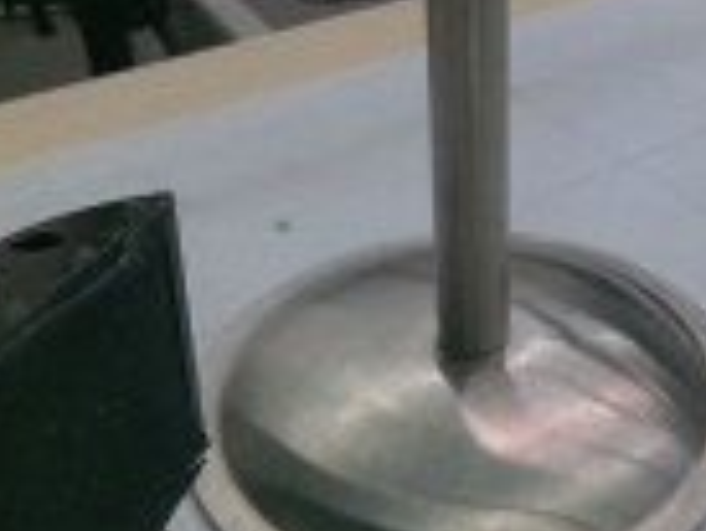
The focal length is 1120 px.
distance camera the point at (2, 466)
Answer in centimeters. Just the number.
7.2

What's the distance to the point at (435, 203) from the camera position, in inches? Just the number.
10.6

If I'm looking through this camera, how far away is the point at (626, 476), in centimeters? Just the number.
26.9

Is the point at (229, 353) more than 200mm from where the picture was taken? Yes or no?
yes

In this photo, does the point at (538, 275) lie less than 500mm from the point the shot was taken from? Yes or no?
yes

